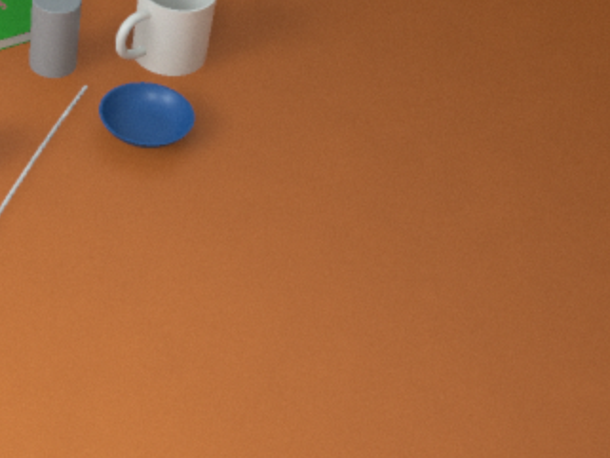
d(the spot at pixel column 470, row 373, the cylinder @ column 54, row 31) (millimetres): 488
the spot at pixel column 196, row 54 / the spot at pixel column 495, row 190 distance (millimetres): 314
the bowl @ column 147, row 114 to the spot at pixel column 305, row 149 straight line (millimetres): 153
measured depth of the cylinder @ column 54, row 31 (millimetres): 1093
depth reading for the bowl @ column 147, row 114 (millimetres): 1116
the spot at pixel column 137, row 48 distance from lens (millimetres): 1154
